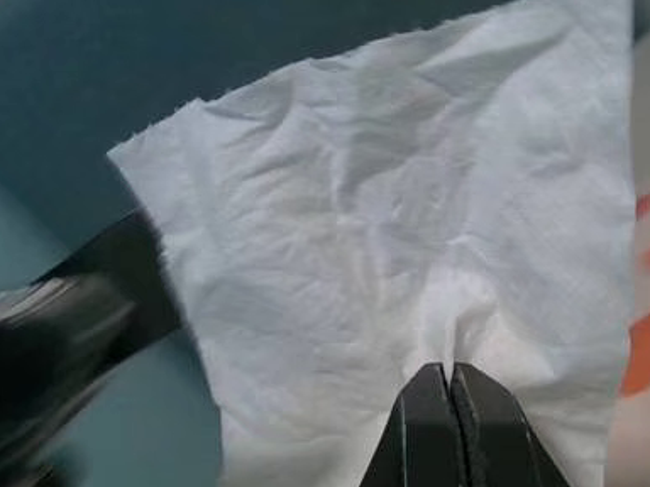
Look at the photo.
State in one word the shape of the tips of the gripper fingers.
Tapered
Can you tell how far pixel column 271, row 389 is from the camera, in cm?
Roughly 12.8 cm.
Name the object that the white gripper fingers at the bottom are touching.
The gripper fingers are black, touching a tissue
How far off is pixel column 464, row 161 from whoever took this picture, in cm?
I'd say 11.7 cm.
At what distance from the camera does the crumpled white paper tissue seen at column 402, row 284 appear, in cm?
I'd estimate 11.9 cm.
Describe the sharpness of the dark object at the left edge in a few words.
Blurry, with motion streaks
